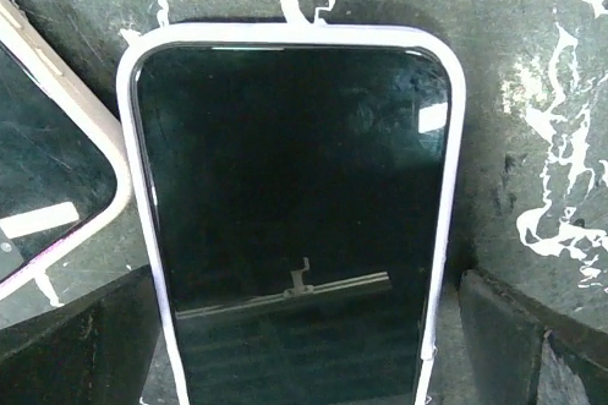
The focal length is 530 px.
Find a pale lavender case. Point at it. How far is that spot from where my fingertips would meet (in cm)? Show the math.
Where the fingertips would meet: pixel (309, 278), depth ≈ 14.9 cm
Pale lavender case: pixel (295, 248), depth ≈ 13.4 cm
Ahead = object depth − fingertip depth = 13.4 − 14.9 = -1.5 cm
Right of the fingertips ≈ -0.3 cm
Down from the fingertips ≈ -0.9 cm
Total distance = √(ahead² + right² + down²) = √((-1.5)² + (-0.3)² + (-0.9)²) = 1.8 cm
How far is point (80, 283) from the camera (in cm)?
15.7
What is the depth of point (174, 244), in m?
0.133
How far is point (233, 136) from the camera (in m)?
0.120
